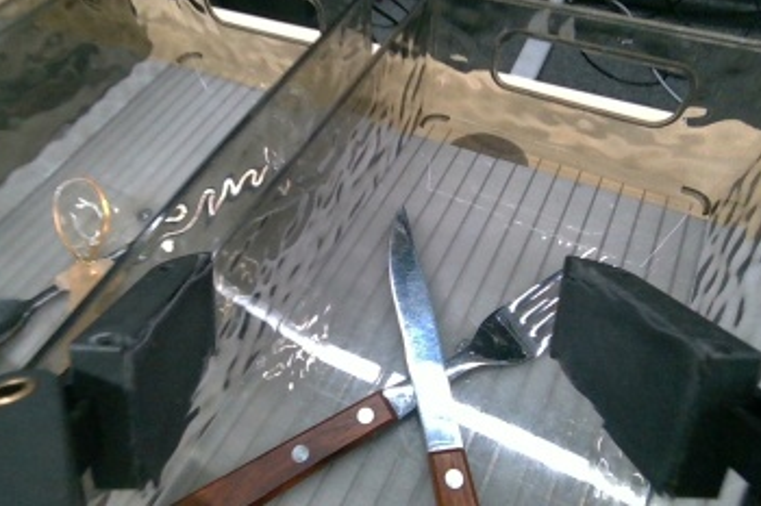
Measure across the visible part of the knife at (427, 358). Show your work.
True span ≈ 1.4 cm
Edges: (406, 363), (440, 356)
Span in pixels = √((440 − 406)² + (363 − 356)²) = 35 px
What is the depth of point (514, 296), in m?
0.207
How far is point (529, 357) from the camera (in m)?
0.189
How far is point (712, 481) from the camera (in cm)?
6.5
